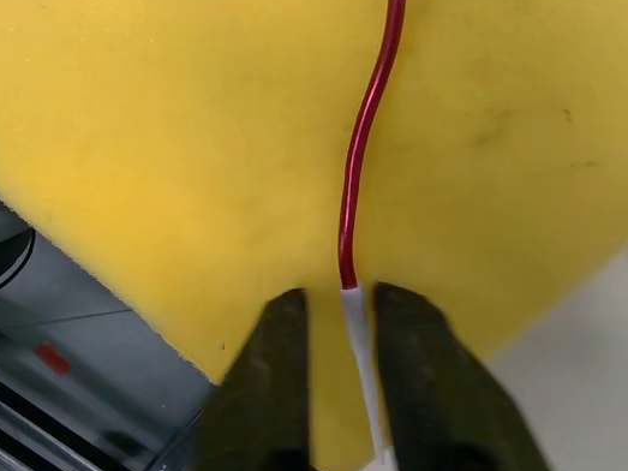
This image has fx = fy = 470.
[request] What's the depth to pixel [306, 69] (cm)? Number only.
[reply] 9.0
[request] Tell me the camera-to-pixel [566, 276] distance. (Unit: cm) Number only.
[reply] 10.3
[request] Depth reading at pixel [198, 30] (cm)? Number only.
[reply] 8.8
